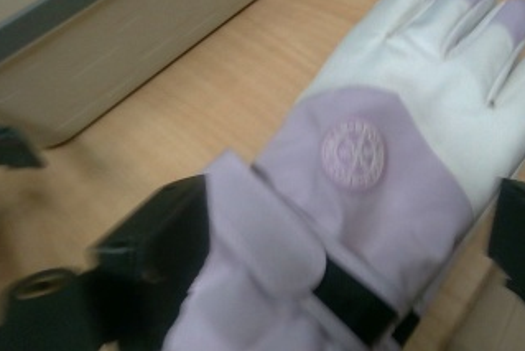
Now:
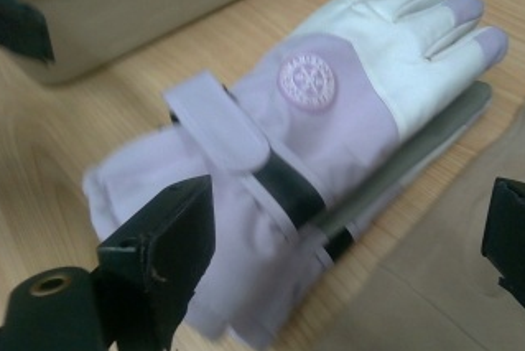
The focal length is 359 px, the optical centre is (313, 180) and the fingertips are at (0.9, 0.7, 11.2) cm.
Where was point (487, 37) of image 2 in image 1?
out of view
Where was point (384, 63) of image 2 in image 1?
[439, 116]
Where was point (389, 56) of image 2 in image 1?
[444, 106]
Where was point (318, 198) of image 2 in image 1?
[390, 308]
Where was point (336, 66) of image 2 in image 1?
[383, 127]
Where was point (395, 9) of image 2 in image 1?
[441, 39]
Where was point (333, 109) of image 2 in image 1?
[385, 182]
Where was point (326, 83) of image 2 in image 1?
[376, 151]
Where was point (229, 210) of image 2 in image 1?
[293, 342]
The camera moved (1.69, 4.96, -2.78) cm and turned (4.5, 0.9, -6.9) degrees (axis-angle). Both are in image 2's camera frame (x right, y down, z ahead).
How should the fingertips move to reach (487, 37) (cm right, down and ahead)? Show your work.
Same point in image 1: out of view, so can't triangulate
Estimated depth ≈ 18.8 cm
Right of the camera = (x - centre x) × depth / focal length = (487 - 313) × 18.8 / 359 = 9.1 cm
Down from the camera = (y - centre y) × depth / focal length = (37 - 180) × 18.8 / 359 = -7.5 cm
Offset = (right, down, depth) - fingertips = (9.1, -7.5, 18.8) - (0.9, 0.7, 11.2) = (8.2, -8.2, 7.6) cm
Between the fingers? no
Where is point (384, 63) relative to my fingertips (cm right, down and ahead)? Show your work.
Same point in image 1: (439, 116)
Lens distortion: small
With the camera's turn undone = (439, 116) rotated by (-4.5, -0.9, 6.9) degrees = (437, 160)
Shift in y = 160 - 63 = 97 px
Pixels from centre = 160 - 180 = -20 px
Depth = (focal length × move down - pixels from centre × move ahead) / shift = (359 × 4.96 - (-20) × (-2.78)) / 97 = (1780.64 - 55.6) / 97 = 1725.04 / 97 = 17.8 cm
Right of the camera = (x - centre x) × depth / focal length = (384 - 313) × 17.8 / 359 = 3.5 cm
Down from the camera = (y - centre y) × depth / focal length = (63 - 180) × 17.8 / 359 = -5.8 cm
Offset = (right, down, depth) - fingertips = (3.5, -5.8, 17.8) - (0.9, 0.7, 11.2) = (2.6, -6.5, 6.6) cm
Between the fingers? no
